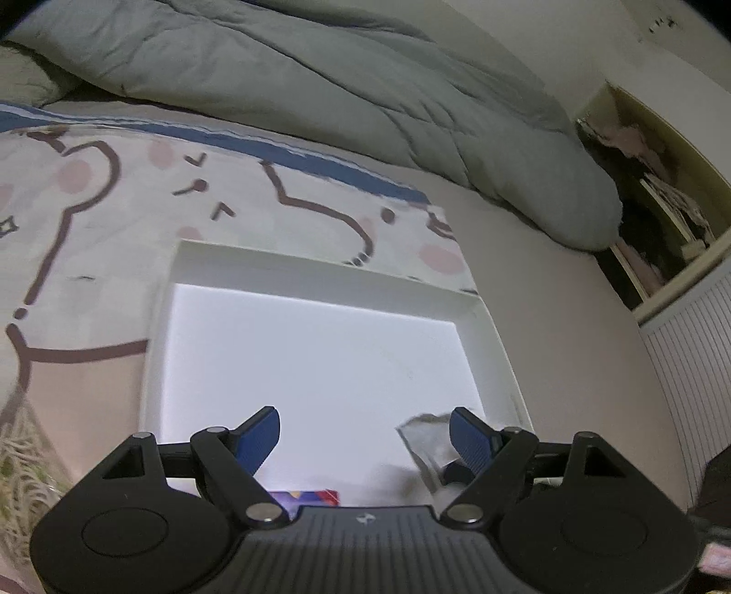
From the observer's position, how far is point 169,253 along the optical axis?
253mm

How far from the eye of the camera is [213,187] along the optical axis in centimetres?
30.7

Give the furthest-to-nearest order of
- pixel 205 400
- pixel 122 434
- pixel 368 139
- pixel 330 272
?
1. pixel 368 139
2. pixel 330 272
3. pixel 205 400
4. pixel 122 434

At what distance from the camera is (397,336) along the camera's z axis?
1.069 ft

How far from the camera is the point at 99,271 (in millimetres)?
211

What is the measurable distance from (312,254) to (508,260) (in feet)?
1.280

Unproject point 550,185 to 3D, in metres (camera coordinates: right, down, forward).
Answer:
(0.458, -0.356, 0.677)

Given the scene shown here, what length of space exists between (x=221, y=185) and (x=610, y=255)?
3.516 feet

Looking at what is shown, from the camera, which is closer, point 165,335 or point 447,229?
point 165,335

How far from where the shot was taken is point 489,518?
0.190 ft

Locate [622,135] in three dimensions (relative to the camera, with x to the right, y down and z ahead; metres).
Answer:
(0.909, -0.687, 0.764)

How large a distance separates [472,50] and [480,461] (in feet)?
3.565

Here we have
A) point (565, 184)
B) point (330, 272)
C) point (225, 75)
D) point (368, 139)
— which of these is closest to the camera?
point (330, 272)

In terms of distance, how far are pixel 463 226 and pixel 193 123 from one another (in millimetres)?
461

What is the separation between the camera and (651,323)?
0.761 meters

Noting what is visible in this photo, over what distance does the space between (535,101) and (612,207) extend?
417 mm

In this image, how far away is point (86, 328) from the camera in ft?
0.615

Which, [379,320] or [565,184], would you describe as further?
[565,184]

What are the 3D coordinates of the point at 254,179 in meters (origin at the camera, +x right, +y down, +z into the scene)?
(-0.120, -0.170, 0.341)

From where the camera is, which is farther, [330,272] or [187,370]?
[330,272]

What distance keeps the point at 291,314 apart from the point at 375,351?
8.0cm

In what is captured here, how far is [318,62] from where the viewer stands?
0.459 meters

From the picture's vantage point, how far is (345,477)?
0.227 meters
